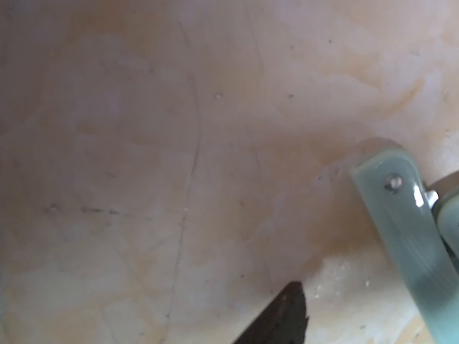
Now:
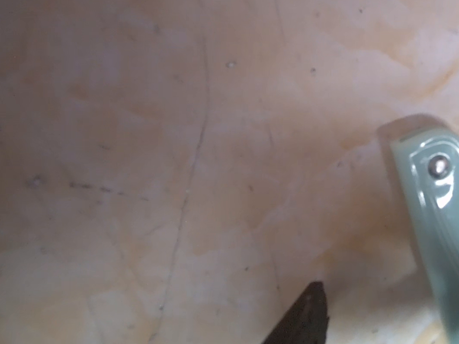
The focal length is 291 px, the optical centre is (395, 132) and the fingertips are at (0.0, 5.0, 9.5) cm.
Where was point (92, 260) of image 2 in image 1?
[105, 276]
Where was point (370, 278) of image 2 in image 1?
[355, 279]
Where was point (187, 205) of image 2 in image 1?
[185, 222]
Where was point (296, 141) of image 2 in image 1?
[279, 160]
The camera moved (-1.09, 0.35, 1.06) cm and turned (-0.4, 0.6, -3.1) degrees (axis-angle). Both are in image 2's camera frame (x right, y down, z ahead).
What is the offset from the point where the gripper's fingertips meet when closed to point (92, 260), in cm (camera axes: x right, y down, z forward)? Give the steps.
Match in image 1: (105, 276)
Lens distortion: small
Without the rotation = (105, 276) rotated by (0.4, -0.6, 3.1) degrees = (92, 259)
Disparity in y = 259 - 260 = -1 px, too small to triangulate
Depth by eye ≈ 8.9 cm
Right of the camera ≈ -9.3 cm
Down from the camera ≈ 3.7 cm
From the fingertips = (right, down, depth) - fingertips = (-9.3, 3.7, 8.9) - (0.0, 5.0, 9.5) = (-9.3, -1.3, -0.6) cm
Between the fingers? no
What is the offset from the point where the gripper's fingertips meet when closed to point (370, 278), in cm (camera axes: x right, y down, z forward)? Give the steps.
Match in image 1: (355, 279)
Lens distortion: small
Without the rotation = (355, 279) rotated by (0.4, -0.6, 3.1) degrees = (344, 274)
Disparity in x = 344 - 370 = -26 px
Pixels from centre = 344 - 395 = -51 px
Depth = (focal length × move right - pixels from centre × move ahead) / disparity = (291 × (-1.09) - (-51) × 1.06) / (-26) = (-317.19 - (-54.06)) / (-26) = -263.13 / (-26) = 10.1 cm
Right of the camera ≈ -0.9 cm
Down from the camera ≈ 4.8 cm
From the fingertips = (right, down, depth) - fingertips = (-0.9, 4.8, 10.1) - (0.0, 5.0, 9.5) = (-0.9, -0.2, 0.6) cm
Between the fingers? maybe
